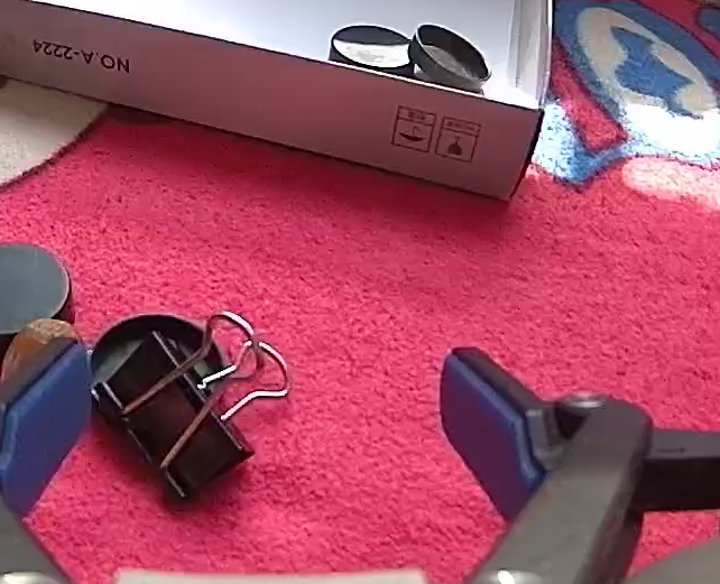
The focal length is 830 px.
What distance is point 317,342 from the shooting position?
214 mm

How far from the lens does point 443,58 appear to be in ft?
0.99

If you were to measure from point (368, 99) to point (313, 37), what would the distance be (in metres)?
0.09

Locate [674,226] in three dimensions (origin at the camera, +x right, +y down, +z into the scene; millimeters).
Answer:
(105, -19, 265)

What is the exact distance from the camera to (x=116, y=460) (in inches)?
7.11

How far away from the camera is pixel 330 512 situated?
0.588ft

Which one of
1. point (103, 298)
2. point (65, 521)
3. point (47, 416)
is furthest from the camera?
point (103, 298)

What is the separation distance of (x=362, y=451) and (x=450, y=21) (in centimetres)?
22.2

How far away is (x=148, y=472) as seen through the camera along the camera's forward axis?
0.18m

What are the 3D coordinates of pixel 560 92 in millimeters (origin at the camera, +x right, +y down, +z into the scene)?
(81, -77, 320)

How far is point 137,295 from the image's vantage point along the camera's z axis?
8.50 inches

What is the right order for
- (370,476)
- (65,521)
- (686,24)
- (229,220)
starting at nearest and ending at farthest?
(65,521) → (370,476) → (229,220) → (686,24)

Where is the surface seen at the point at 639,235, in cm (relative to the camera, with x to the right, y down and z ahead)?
(9.1, -1.6, 26.0)

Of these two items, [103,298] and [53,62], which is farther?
[53,62]

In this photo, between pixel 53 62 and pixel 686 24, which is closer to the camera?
pixel 53 62

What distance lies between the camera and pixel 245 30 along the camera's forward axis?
1.036 ft

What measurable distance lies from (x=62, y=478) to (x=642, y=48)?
302mm

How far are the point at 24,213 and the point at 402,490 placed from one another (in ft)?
0.44

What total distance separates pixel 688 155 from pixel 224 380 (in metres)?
0.20

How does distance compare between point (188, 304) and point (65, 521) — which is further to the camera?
point (188, 304)

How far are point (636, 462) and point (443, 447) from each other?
0.376 ft

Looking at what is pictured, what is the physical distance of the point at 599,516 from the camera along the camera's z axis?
0.07 metres

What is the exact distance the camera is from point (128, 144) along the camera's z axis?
0.852 ft
